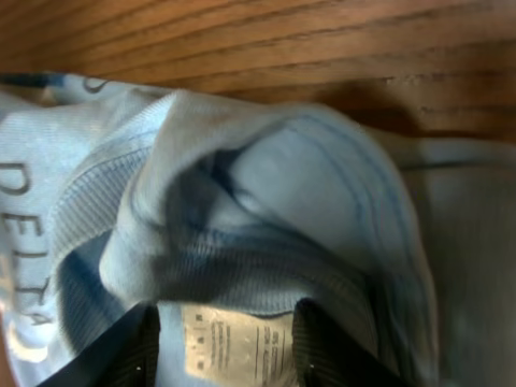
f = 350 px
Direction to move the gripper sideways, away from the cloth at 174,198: right.
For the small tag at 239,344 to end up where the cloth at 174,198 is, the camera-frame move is 17 mm left, 45 mm up and 14 mm back.
